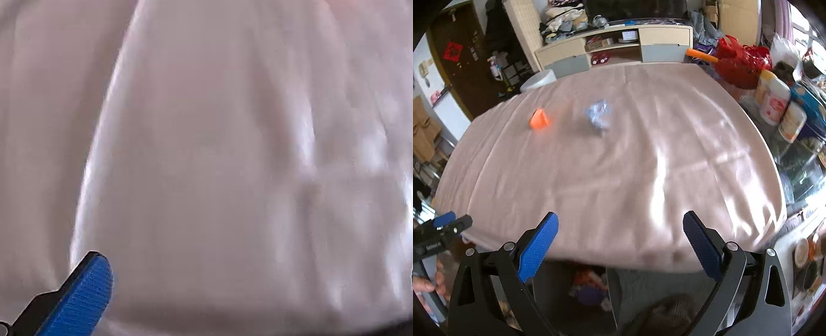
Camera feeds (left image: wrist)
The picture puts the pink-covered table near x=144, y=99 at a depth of 204 mm.
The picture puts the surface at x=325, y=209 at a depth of 174 mm.
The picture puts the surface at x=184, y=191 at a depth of 180 mm.
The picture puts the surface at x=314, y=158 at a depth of 186 mm.
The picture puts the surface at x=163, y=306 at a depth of 161 mm.
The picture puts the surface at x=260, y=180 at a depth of 182 mm.
